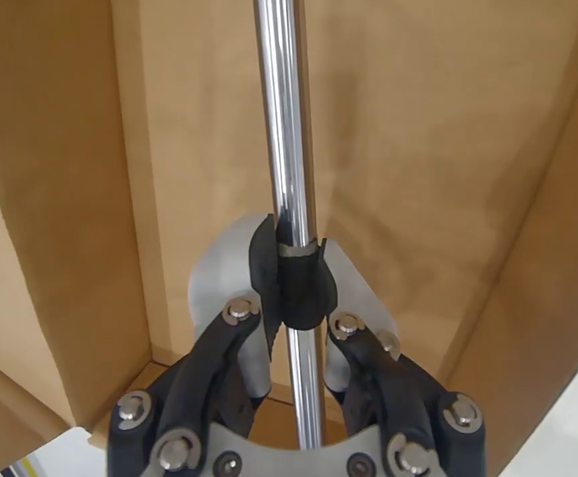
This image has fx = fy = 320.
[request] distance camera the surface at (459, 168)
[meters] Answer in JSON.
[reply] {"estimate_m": 0.141}
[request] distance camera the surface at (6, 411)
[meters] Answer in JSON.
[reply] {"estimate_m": 0.186}
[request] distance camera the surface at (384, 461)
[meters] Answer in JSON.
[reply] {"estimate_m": 0.060}
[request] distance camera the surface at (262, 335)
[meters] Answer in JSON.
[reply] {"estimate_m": 0.093}
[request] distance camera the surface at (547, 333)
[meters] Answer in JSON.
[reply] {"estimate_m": 0.120}
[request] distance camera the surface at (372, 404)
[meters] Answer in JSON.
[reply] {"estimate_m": 0.075}
